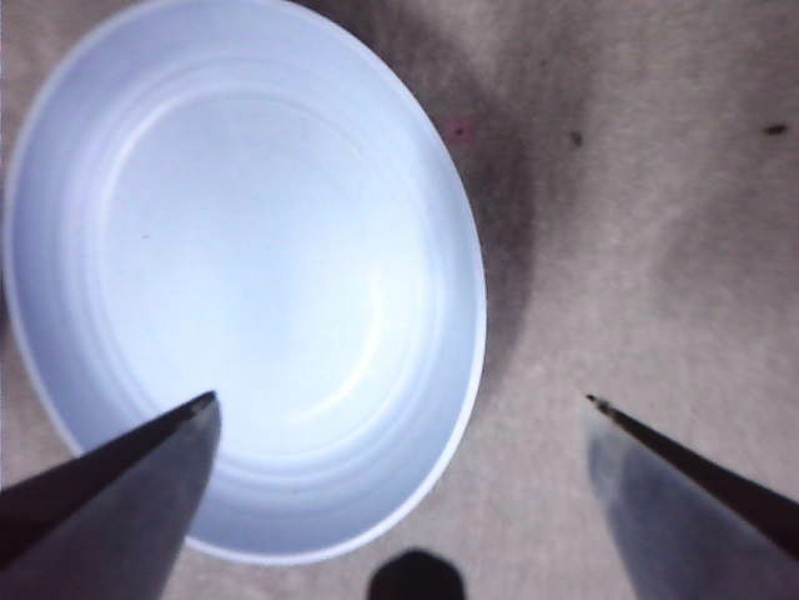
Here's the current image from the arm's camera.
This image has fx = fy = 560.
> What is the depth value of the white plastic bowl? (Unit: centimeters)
21.8
